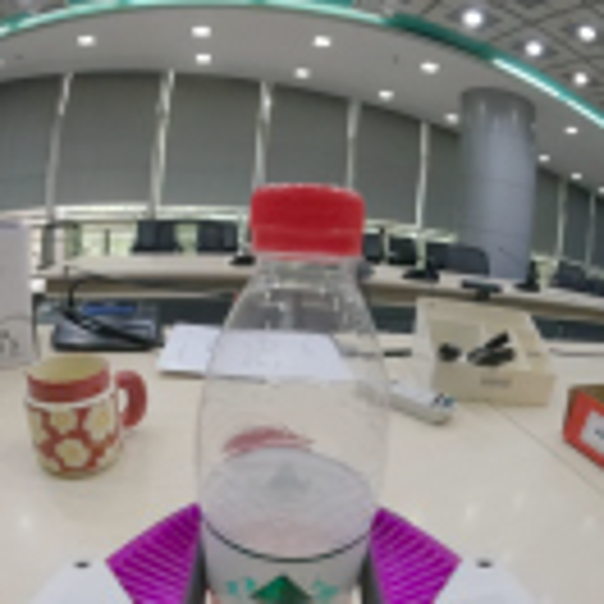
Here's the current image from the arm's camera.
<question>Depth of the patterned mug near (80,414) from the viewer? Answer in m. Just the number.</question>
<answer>0.280</answer>
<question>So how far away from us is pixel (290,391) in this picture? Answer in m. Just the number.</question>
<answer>0.093</answer>
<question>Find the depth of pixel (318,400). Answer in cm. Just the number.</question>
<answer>9.3</answer>
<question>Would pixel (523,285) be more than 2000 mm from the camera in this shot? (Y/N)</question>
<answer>Y.</answer>
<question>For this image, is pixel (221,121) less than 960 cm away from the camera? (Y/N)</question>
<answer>Y.</answer>
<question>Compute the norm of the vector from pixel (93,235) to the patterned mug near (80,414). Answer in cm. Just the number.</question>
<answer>505.4</answer>
